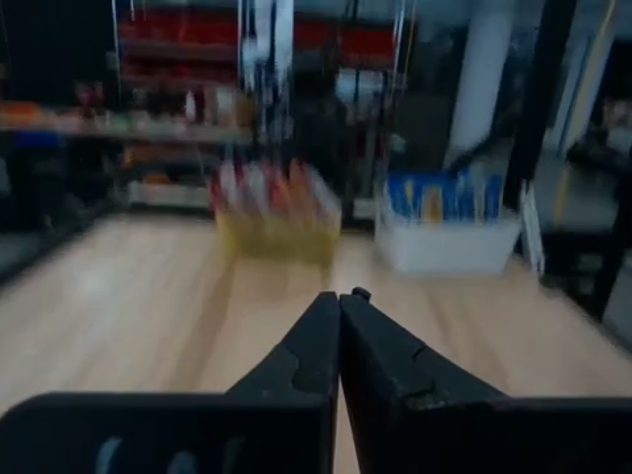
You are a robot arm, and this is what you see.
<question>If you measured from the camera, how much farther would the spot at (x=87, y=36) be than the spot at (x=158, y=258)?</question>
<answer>3.17 meters.</answer>
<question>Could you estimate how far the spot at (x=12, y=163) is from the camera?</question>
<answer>2.63 meters.</answer>
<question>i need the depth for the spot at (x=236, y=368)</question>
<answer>0.41 meters.</answer>
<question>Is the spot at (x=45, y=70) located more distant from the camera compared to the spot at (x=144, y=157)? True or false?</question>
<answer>True.</answer>
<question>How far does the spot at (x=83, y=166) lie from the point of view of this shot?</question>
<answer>2.74 meters.</answer>
